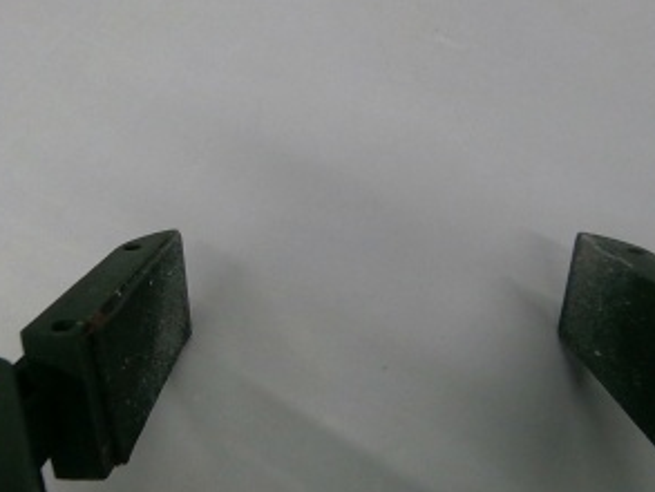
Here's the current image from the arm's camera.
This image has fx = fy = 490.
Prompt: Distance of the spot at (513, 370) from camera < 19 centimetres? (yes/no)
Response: Yes.

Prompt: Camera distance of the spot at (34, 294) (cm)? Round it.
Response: About 11 centimetres.

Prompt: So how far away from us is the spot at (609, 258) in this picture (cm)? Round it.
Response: About 8 centimetres.

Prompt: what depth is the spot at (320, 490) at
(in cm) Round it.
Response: About 9 centimetres.

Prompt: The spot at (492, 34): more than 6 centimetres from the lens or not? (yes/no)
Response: Yes.

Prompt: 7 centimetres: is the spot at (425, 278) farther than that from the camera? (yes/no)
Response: Yes.

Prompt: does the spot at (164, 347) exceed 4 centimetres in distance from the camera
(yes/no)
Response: Yes.

